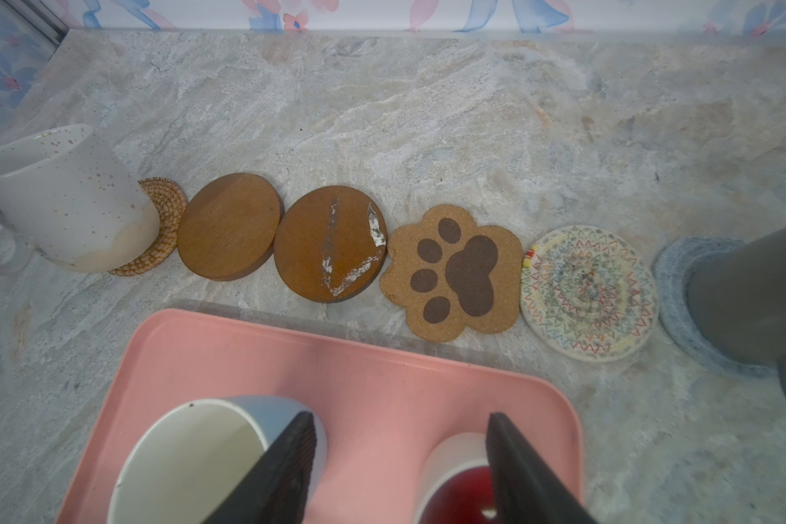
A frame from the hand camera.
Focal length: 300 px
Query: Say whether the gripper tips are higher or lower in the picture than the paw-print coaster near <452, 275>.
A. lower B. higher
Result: A. lower
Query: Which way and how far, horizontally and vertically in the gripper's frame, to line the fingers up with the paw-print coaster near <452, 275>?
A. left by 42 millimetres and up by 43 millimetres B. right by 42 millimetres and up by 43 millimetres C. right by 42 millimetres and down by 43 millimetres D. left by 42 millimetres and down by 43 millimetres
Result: C. right by 42 millimetres and down by 43 millimetres
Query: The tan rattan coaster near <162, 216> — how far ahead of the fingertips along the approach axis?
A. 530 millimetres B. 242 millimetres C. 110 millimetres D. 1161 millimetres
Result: B. 242 millimetres
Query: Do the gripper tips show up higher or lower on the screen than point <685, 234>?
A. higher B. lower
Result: B. lower
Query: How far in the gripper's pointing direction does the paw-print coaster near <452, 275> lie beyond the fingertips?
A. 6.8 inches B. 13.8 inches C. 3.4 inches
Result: A. 6.8 inches
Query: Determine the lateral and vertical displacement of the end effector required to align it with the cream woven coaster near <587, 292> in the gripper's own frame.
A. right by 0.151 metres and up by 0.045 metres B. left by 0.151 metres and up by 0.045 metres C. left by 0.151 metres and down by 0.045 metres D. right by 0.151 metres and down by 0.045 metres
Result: D. right by 0.151 metres and down by 0.045 metres
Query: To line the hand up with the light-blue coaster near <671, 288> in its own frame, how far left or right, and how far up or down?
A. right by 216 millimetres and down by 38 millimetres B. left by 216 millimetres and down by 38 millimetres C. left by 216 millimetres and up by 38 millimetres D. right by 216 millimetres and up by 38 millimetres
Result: A. right by 216 millimetres and down by 38 millimetres
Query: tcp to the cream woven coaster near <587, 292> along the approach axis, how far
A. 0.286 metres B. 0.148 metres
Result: B. 0.148 metres
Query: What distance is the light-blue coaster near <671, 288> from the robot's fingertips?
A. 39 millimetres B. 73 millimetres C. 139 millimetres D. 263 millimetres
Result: D. 263 millimetres
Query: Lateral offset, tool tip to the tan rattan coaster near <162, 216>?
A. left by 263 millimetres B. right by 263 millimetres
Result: A. left by 263 millimetres
